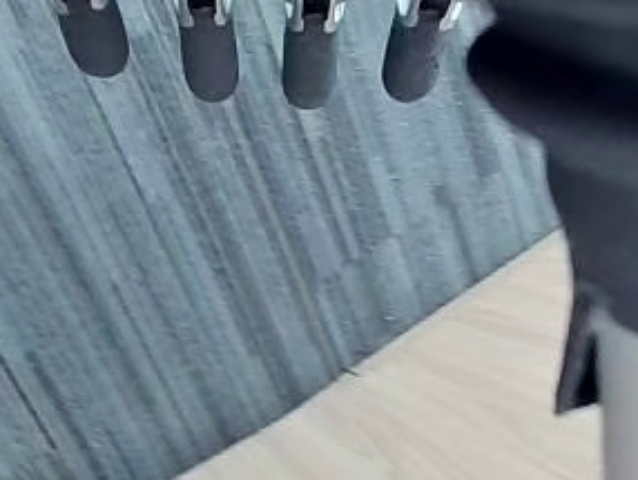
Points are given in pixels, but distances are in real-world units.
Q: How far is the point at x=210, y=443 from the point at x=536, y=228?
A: 53.1 centimeters.
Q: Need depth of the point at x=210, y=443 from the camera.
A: 74.0 centimeters.
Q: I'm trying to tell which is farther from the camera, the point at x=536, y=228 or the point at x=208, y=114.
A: The point at x=536, y=228.
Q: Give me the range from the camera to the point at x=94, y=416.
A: 66.7 centimeters.
